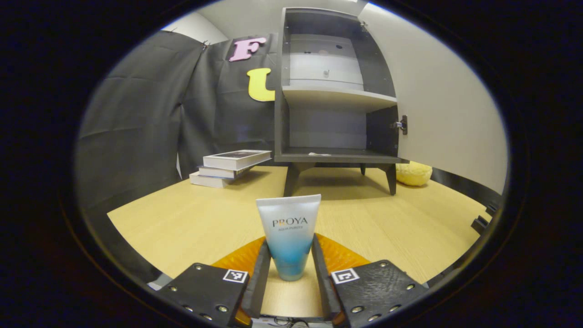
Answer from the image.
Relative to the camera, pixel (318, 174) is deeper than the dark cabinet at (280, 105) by 29.4 cm.
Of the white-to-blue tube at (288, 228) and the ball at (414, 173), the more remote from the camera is the ball.
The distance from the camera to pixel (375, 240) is 20.4 cm.
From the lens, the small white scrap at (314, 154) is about 37.5 cm away.
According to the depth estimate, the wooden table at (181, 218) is 26.3 cm from the camera.
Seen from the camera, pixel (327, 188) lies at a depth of 47.9 cm.
